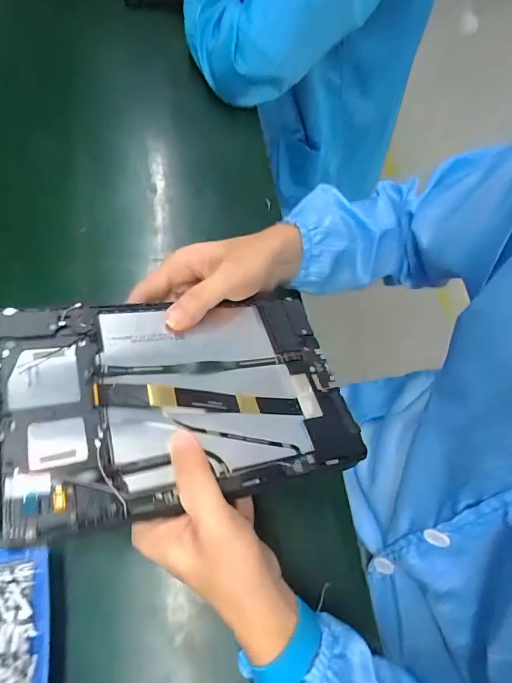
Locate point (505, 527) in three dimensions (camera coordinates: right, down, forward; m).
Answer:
(0.170, 0.129, 0.275)

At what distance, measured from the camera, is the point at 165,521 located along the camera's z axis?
0.229 meters

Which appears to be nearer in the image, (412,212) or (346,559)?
(346,559)

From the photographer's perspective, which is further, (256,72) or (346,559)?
(256,72)

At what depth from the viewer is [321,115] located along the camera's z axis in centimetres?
79.8

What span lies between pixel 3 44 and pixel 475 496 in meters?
1.171

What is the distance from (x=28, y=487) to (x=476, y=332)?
328mm

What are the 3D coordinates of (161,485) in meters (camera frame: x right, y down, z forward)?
(-0.057, 0.087, 0.223)

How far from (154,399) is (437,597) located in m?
0.310

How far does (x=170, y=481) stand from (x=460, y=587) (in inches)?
10.58

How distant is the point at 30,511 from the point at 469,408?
12.39 inches

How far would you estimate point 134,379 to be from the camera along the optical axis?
25.9 centimetres

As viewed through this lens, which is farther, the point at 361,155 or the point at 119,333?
the point at 361,155

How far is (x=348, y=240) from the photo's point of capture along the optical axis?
1.260ft

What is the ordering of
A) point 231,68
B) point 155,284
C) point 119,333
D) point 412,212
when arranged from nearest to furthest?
point 119,333
point 155,284
point 412,212
point 231,68

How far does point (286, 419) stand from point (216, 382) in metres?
0.058

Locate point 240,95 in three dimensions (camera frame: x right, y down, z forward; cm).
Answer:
(-2.6, -35.6, 58.5)

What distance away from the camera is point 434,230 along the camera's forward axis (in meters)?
0.378

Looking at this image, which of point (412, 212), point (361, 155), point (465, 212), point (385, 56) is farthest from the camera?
point (361, 155)

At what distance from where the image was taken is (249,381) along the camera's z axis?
291mm

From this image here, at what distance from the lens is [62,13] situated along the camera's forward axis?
807 mm

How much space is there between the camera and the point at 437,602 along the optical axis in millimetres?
347

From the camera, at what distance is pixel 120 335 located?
0.894 ft
